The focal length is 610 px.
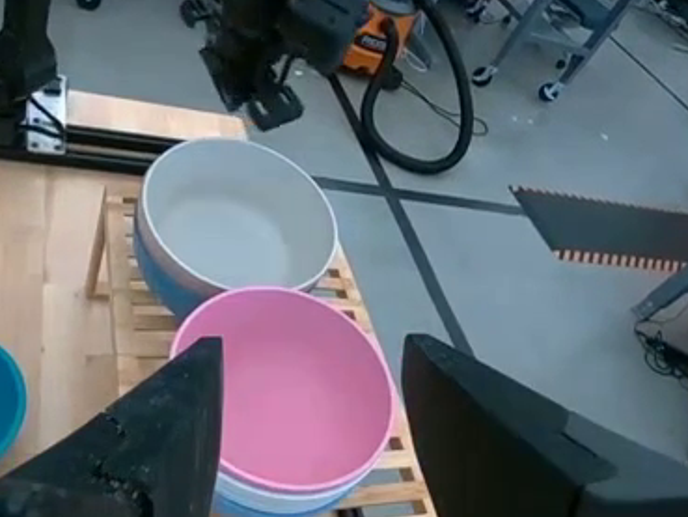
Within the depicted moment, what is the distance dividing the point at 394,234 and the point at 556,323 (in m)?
0.74

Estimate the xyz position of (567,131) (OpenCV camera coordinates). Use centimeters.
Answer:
(133.6, -77.4, 390.4)

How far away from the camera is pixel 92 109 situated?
0.89 meters

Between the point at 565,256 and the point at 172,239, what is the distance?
2.66m

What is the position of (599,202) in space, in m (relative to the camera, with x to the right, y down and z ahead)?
(1.326, -0.296, 3.417)

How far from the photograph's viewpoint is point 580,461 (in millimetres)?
66

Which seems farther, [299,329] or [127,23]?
[127,23]

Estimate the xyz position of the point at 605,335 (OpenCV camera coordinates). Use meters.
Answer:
(1.042, 0.312, 2.633)

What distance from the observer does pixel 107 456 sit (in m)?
0.06

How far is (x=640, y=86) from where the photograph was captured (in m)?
5.08

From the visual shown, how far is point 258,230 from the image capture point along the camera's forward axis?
0.56 metres

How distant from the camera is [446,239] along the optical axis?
2613 mm

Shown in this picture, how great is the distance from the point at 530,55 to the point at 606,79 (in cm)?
72.7

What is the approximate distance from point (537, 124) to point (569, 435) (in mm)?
3969

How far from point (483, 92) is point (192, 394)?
3.94m

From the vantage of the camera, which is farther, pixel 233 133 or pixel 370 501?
pixel 233 133

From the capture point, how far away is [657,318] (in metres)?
2.85

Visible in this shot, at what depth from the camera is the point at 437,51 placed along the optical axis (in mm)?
3719

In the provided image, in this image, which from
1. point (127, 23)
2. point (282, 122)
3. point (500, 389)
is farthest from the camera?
point (127, 23)

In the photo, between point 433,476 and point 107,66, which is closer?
point 433,476

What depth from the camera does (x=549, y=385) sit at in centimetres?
227.8

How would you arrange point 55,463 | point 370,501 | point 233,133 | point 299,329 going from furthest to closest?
point 233,133 → point 370,501 → point 299,329 → point 55,463

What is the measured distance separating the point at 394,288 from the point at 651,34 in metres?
5.47
